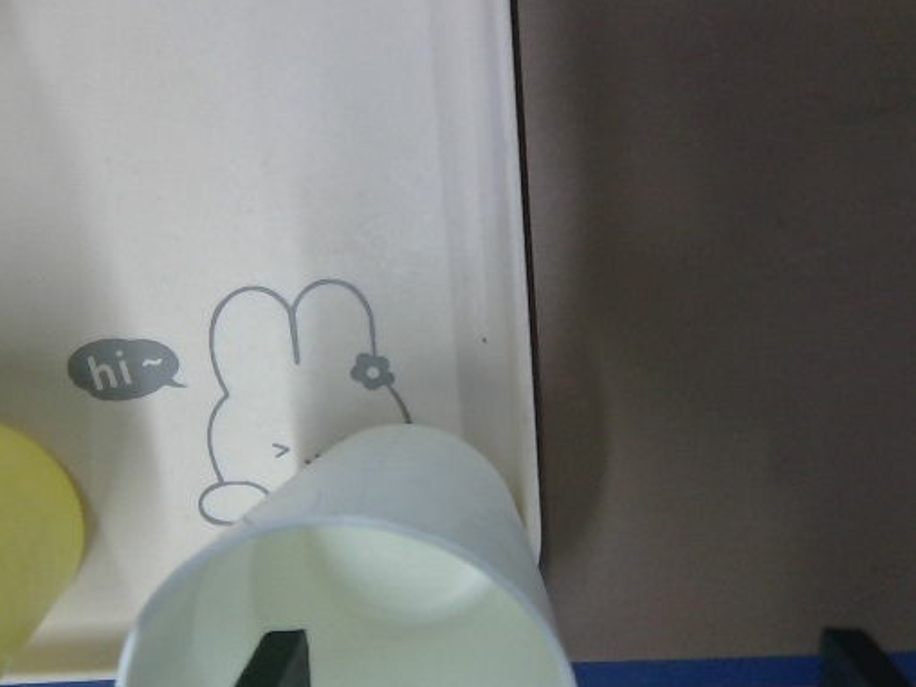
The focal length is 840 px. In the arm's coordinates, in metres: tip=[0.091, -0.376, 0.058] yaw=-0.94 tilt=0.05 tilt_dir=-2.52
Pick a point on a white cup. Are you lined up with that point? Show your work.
White cup: at (392, 552)
Spot straight below the gripper: (572, 647)
Error right in the picture ≈ -0.045 m
Error up in the picture ≈ -0.007 m (as if seen from straight overhead; perspective puts the point's pixel above the landing spot)
Picture right, in the arm's axes = (cos(yaw), sin(yaw)) = (cos(-0.94), sin(-0.94)) = (0.590, -0.808)
Picture up, in the arm's axes = (-sin(yaw), cos(yaw)) = (0.808, 0.590)
Move = error right × picture right + error up × picture up = -0.045 × (0.590, -0.808) + (-0.007) × (0.808, 0.590) = (-0.032, 0.032) m
New position = tip + move = (0.091, -0.376) + (-0.032, 0.032) = (0.059, -0.344) m
Distance to move = √((-0.032)² + 0.032²) = 0.045 m
Lined up (within 0.02 m)? 0.045 ≥ 0.02, so no
